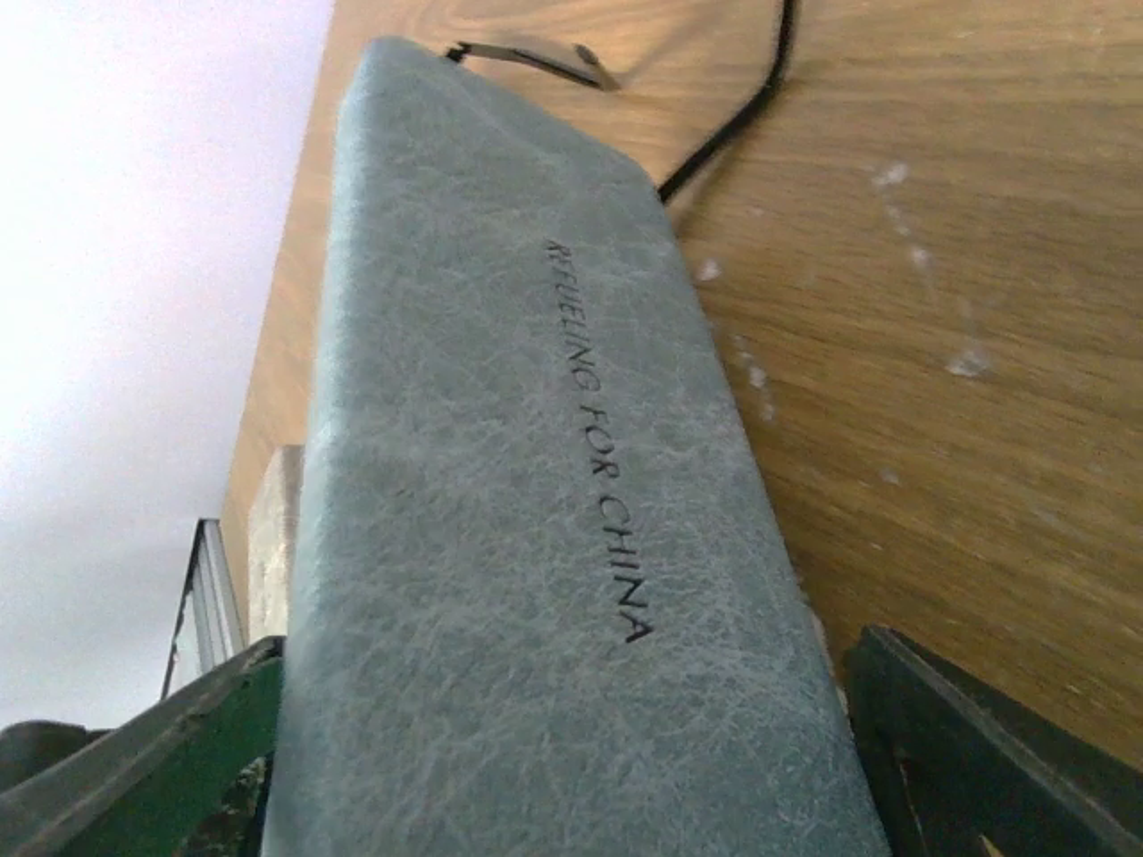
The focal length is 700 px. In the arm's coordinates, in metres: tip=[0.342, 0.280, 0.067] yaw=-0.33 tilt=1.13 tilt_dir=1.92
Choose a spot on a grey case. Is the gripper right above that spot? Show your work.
Grey case: pixel (554, 652)
Going straight down, the gripper lands at: (817, 666)
Error right in the image ≈ 0.012 m, after correcting for the viewing angle (in raw pixels, the point is left of the landing spot)
Error up in the image ≈ 0.002 m
Image right, in the arm's axes = (cos(yaw), sin(yaw)) = (cos(-0.33), sin(-0.33)) = (0.946, -0.324)
Image up, in the arm's axes = (-sin(yaw), cos(yaw)) = (0.324, 0.946)
Move = error right * image right + error up * image up = 0.012 * (0.946, -0.324) + 0.002 * (0.324, 0.946) = (0.012, -0.002) m
Goal = tip + move = (0.342, 0.280) + (0.012, -0.002) = (0.354, 0.278) m
Distance to move = sqrt(0.012^2 + (-0.002)^2) = 0.012 m
Lined up (within 0.02 m)? 0.012 < 0.02, so yes
